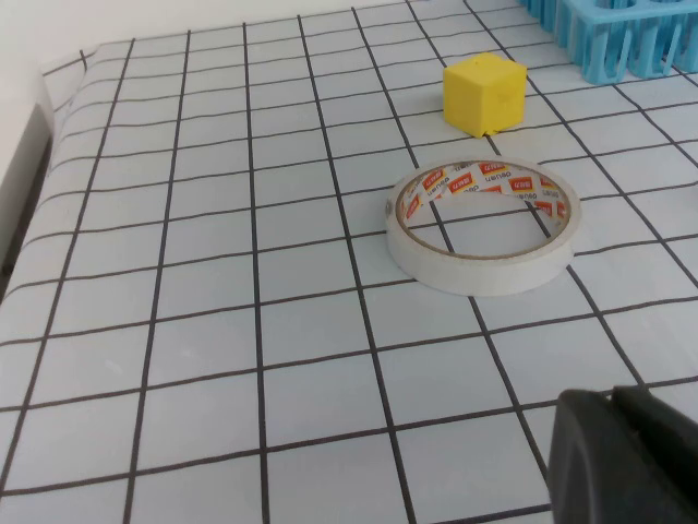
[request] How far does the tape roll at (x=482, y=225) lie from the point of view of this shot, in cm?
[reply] 34.6 centimeters
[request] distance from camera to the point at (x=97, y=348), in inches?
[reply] 11.8 inches
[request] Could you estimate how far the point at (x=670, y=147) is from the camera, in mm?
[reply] 387 millimeters
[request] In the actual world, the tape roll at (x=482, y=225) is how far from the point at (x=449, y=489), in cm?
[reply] 15.5 centimeters
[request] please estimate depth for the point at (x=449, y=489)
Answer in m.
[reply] 0.232 meters
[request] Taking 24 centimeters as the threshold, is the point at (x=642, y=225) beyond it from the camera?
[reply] yep
